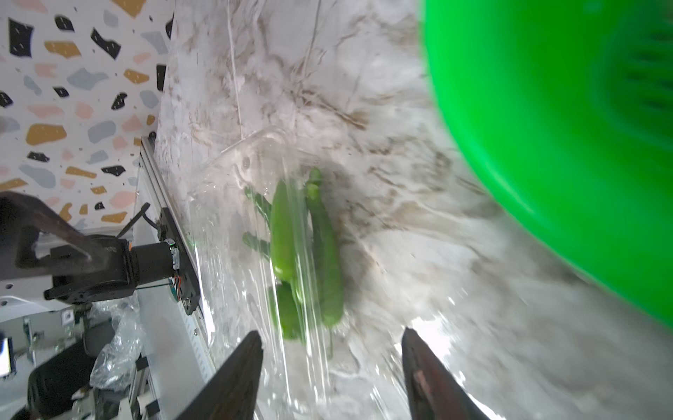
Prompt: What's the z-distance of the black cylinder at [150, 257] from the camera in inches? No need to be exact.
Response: 16 in

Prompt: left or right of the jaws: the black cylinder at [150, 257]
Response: Left

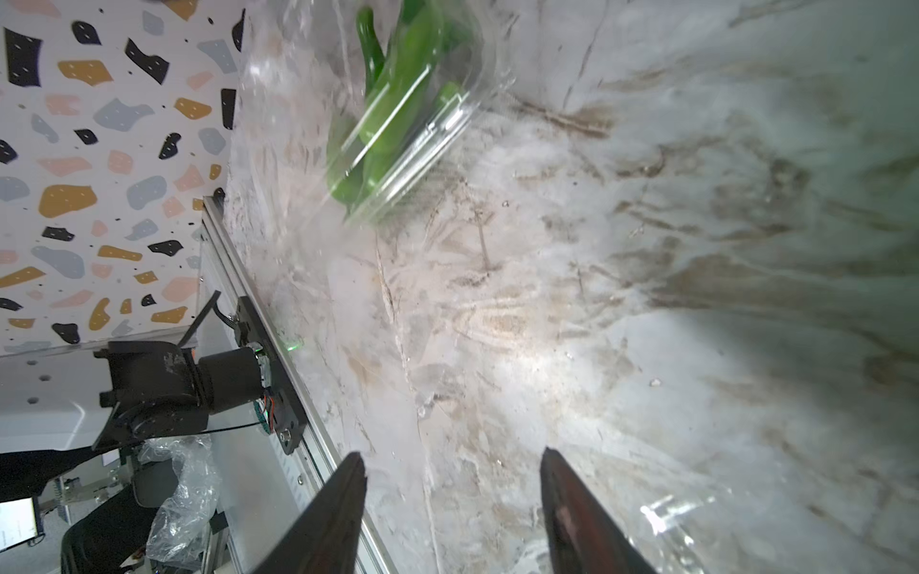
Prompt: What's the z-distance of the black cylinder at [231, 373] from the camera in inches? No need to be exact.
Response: 14 in

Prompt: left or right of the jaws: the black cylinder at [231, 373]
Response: Left

